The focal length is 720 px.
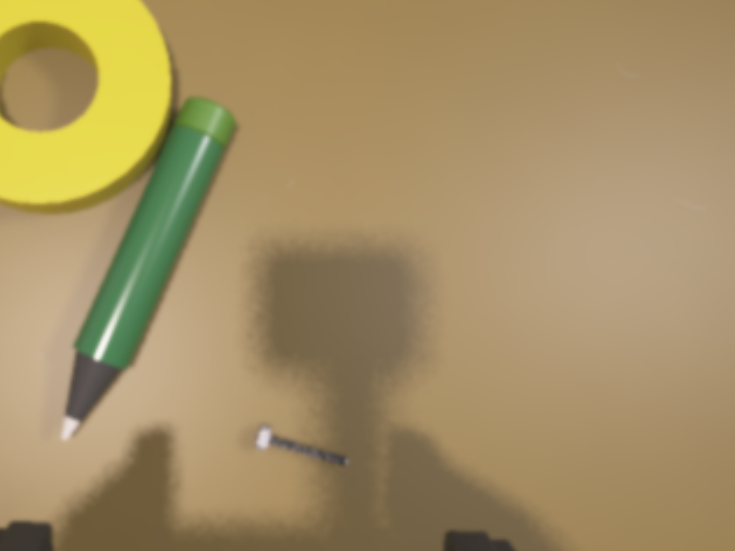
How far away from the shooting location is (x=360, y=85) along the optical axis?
22.9 centimetres

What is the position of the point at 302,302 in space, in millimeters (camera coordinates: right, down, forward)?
(-21, 8, 218)

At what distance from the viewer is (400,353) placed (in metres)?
0.225

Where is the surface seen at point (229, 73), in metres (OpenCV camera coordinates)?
(-0.043, -0.063, 0.218)

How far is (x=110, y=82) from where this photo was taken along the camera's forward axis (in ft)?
0.620

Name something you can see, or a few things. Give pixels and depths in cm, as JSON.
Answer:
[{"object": "bolt", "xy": [295, 447], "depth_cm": 20.9}, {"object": "marker", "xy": [145, 253], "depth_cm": 19.0}]

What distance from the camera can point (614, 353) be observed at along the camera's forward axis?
0.244m

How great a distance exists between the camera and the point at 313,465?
215 millimetres

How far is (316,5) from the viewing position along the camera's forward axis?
227 mm

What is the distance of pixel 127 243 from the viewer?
0.191 meters

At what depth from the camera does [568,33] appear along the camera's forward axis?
250mm
